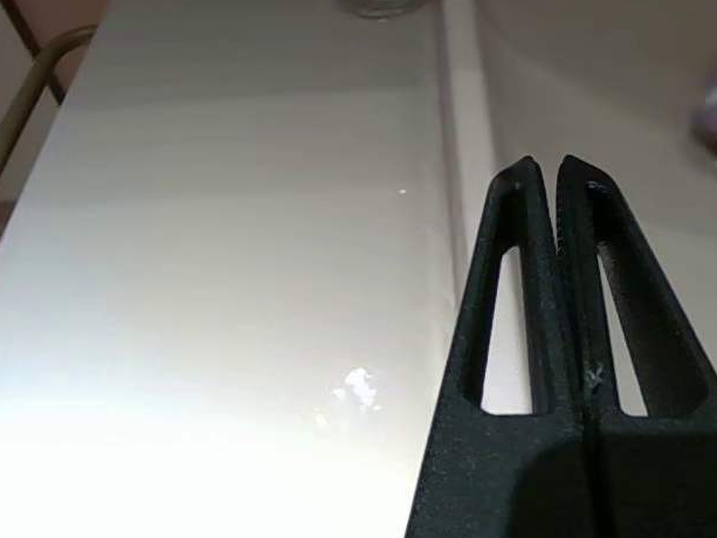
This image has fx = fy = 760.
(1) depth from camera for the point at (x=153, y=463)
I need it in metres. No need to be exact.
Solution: Depth: 0.30 metres.
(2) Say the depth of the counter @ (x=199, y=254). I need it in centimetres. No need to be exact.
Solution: Its depth is about 36 centimetres.
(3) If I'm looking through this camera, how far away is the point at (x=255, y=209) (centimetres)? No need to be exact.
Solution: 38 centimetres.
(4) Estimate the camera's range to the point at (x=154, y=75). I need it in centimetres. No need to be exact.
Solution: 46 centimetres, roughly.
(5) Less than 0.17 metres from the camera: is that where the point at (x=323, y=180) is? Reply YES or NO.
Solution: NO.
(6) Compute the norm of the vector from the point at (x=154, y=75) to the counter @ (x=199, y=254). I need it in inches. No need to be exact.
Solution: It's about 6 inches.
